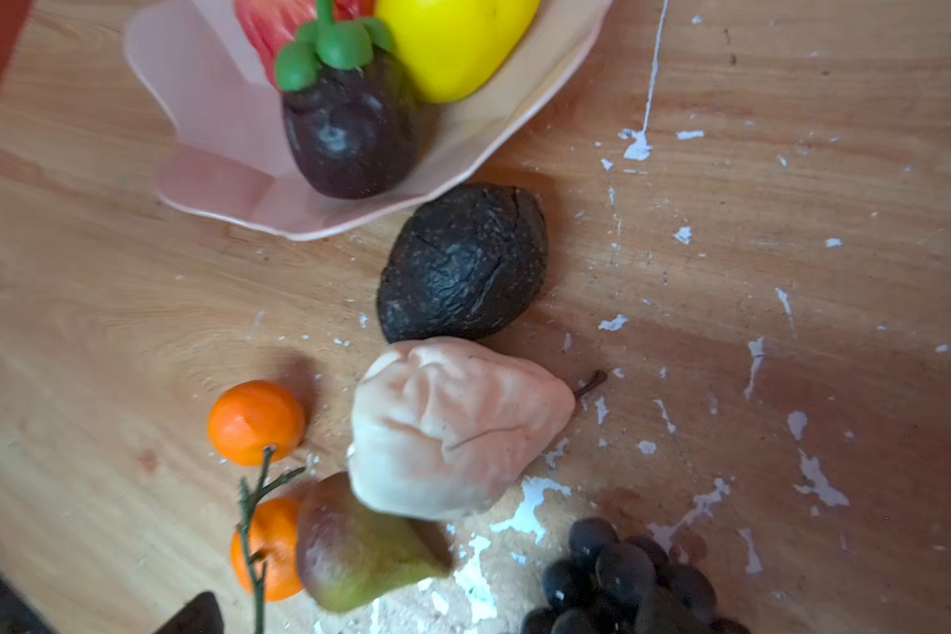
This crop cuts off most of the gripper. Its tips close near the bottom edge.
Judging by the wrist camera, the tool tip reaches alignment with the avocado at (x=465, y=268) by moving up.
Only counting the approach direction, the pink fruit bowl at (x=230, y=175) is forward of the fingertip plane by 18.0 centimeters.
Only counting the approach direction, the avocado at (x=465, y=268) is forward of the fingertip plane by 9.5 centimeters.
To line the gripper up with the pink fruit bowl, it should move 10.8 centimeters to the left and 7.1 centimeters up.
